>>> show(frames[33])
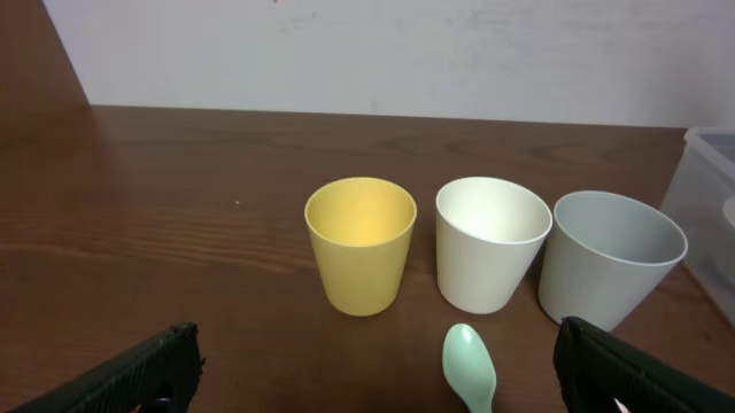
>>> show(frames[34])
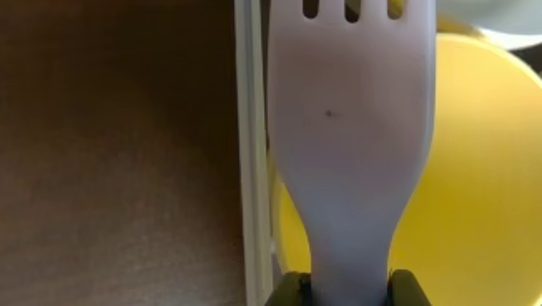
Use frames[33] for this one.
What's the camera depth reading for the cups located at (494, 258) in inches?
approx. 9.2 inches
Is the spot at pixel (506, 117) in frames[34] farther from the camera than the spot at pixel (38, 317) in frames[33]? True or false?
false
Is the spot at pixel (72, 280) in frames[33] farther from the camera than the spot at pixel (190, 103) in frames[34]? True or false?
true
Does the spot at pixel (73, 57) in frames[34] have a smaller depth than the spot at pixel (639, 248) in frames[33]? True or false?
true
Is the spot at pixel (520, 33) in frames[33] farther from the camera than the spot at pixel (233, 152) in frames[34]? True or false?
true
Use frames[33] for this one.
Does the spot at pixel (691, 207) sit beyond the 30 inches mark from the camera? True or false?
false
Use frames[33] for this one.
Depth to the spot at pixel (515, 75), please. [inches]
approx. 20.9 inches
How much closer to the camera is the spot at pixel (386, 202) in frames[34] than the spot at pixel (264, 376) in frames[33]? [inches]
6.2 inches
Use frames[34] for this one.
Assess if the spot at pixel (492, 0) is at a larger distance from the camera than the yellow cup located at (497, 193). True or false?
true
